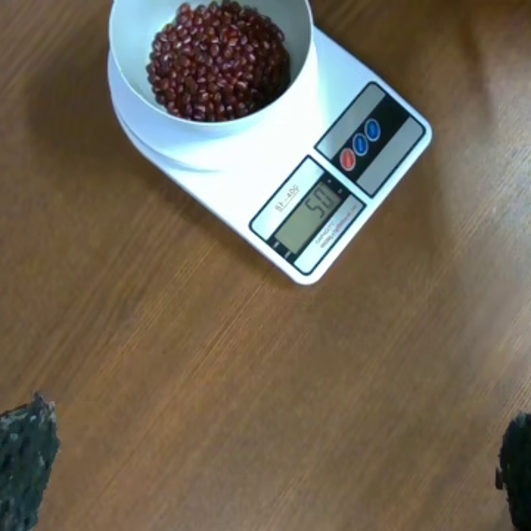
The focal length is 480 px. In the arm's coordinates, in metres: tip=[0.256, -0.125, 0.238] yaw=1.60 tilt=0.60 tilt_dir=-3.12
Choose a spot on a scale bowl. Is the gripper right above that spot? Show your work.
Scale bowl: at (133, 37)
Spot straight below the gripper: (282, 364)
Offset right in the picture ≈ -0.097 m
Offset up in the picture ≈ 0.204 m
Picture right, in the arm's axes = (cos(yaw), sin(yaw)) = (cos(1.60), sin(1.60)) = (-0.029, 1.000)
Picture up, in the arm's axes = (-sin(yaw), cos(yaw)) = (-1.000, -0.029)
Move = offset right × picture right + offset up × picture up = -0.097 × (-0.029, 1.000) + 0.204 × (-1.000, -0.029) = (-0.201, -0.103) m
Target = tip + move = (0.256, -0.125) + (-0.201, -0.103) = (0.055, -0.228) m
Length of the move = √((-0.201)² + (-0.103)²) = 0.226 m
Lined up (within 0.02 m)? 0.226 ≥ 0.02, so no
